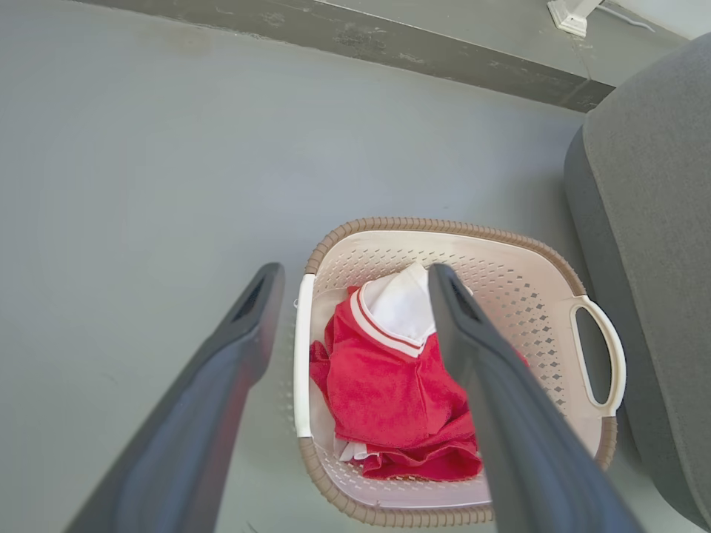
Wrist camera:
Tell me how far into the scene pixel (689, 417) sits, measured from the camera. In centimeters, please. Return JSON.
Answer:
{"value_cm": 37.0}
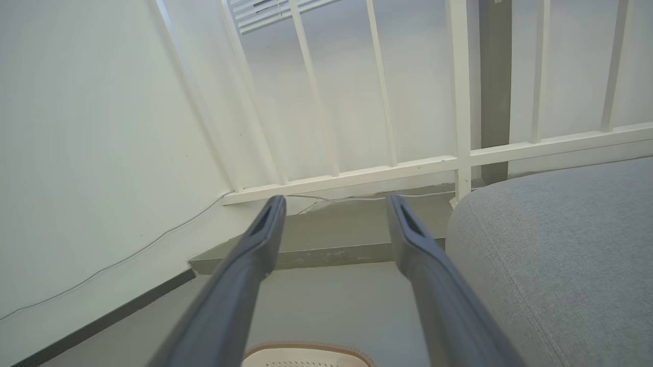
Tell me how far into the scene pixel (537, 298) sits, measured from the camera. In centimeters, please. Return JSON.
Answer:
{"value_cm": 24.2}
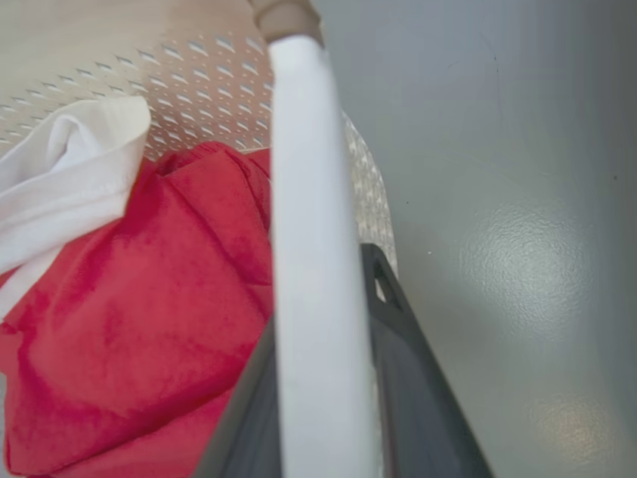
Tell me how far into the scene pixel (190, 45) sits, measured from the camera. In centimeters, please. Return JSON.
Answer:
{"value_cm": 13.9}
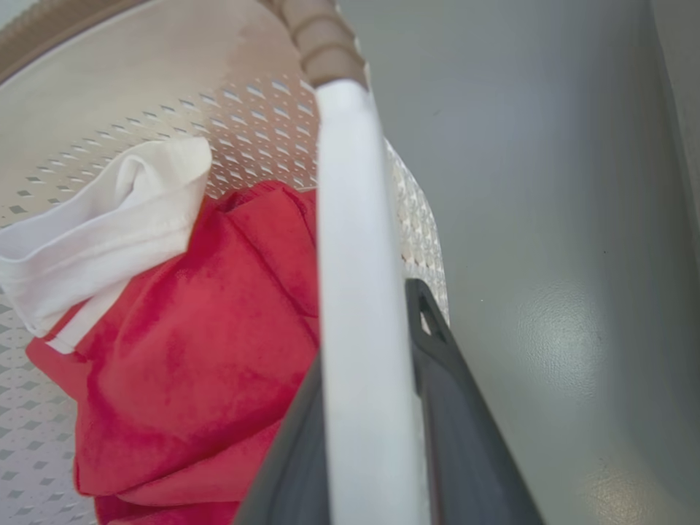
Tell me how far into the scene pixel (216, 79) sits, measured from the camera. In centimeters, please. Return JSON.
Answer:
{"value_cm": 14.5}
